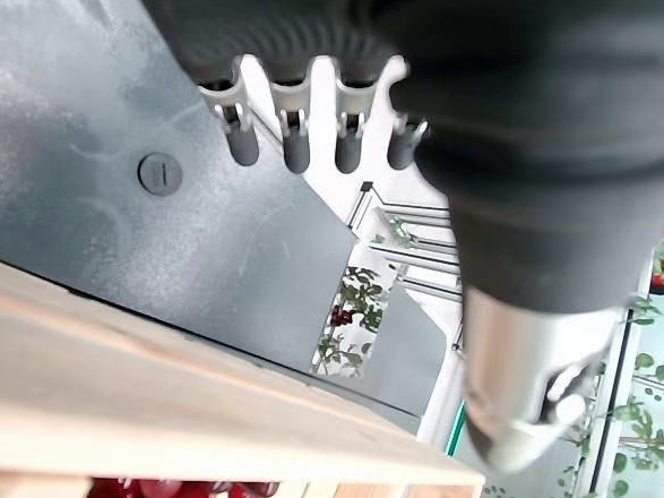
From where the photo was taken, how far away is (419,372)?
606 millimetres

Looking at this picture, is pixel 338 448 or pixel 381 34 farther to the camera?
pixel 338 448

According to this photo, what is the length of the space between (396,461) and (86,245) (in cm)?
20.1

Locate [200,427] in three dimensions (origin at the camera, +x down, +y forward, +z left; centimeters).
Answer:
(4.5, 8.8, 3.3)

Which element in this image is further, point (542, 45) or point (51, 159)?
point (51, 159)

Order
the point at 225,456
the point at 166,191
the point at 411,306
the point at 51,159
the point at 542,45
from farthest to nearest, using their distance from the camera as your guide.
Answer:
the point at 411,306
the point at 166,191
the point at 51,159
the point at 225,456
the point at 542,45

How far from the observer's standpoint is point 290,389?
0.24 metres

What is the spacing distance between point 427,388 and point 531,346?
642 millimetres

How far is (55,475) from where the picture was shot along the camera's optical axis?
0.193 feet

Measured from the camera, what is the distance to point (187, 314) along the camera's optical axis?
0.24 metres

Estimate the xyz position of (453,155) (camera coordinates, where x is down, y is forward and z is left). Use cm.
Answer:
(-1.6, 6.2, -2.1)

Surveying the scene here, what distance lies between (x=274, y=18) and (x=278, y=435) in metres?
0.12

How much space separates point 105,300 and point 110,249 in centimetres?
2.9

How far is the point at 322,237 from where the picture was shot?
0.35 m

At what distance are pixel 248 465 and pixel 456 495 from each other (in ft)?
1.02

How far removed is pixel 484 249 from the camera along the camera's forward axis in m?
0.07

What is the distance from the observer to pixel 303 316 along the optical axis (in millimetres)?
340

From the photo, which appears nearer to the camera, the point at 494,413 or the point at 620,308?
the point at 620,308

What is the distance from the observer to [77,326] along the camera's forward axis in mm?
125

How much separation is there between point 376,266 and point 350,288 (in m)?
0.06

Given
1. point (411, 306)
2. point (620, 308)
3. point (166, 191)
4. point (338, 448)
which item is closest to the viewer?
point (620, 308)

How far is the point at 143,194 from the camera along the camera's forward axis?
21.3cm

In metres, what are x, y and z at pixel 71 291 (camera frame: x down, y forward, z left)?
(0.023, 0.189, 0.138)
